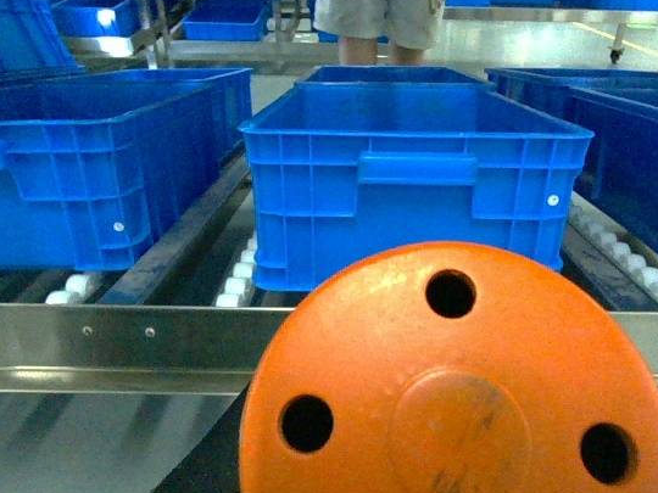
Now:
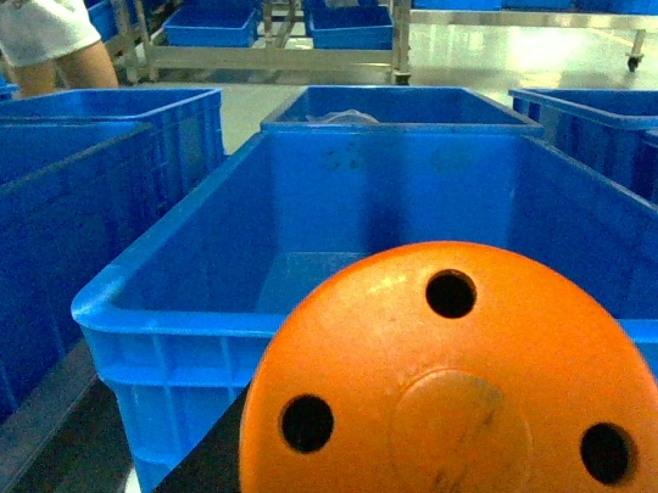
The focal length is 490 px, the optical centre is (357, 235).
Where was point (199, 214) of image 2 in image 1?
[275, 114]
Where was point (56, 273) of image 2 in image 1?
[174, 165]
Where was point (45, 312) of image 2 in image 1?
[170, 187]
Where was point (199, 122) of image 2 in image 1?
[236, 92]
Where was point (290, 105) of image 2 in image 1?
[311, 75]
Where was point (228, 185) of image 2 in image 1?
[284, 108]
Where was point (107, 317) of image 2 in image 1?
[257, 129]
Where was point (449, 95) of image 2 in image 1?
[435, 71]
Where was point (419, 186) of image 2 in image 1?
[407, 127]
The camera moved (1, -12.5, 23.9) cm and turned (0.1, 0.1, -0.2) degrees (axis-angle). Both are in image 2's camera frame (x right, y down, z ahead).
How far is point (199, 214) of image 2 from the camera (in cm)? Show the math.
Match in image 1: (275, 114)
Lens distortion: small
Corrected for the turn = (275, 114) rotated by (-0.1, -0.1, 0.2) degrees = (275, 115)
Parallax in y = 115 - 214 = -99 px
Pixels from centre = 115 - 235 = -120 px
Depth = (focal length * move down - pixels from centre * move ahead) / parallax = (490 * (-12.5) - (-120) * 23.9) / (-99) = (-6125 - (-2868)) / (-99) = -3257 / (-99) = 32.9 cm
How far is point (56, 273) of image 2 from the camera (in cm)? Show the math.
Match in image 1: (174, 165)
Lens distortion: small
Corrected for the turn = (174, 165) rotated by (-0.1, -0.1, 0.2) degrees = (173, 165)
Parallax in x = 173 - 56 = 117 px
Pixels from centre = 173 - 357 = -184 px
Depth = (focal length * move right - pixels from centre * move ahead) / parallax = (490 * 1 - (-184) * 23.9) / 117 = (490 - (-4397.6)) / 117 = 4887.6 / 117 = 41.8 cm
